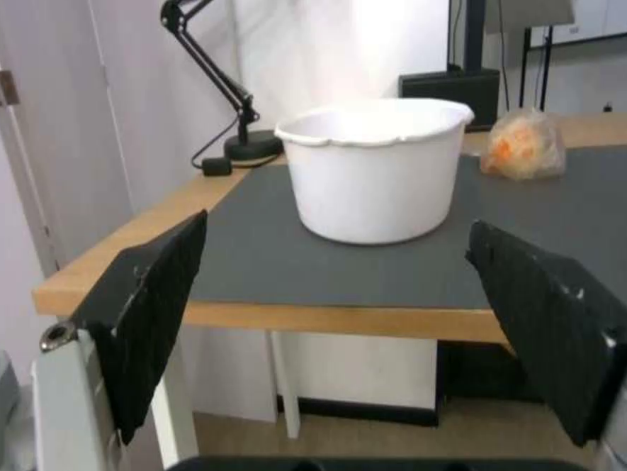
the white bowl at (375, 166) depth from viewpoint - 34.8 cm
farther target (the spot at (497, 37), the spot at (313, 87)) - the spot at (497, 37)
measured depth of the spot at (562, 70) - 266.3 cm
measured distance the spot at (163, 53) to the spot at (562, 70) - 295.7 cm
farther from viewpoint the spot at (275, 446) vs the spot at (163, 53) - the spot at (275, 446)
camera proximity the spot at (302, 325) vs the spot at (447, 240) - the spot at (302, 325)
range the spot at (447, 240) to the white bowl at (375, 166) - 11.0 cm
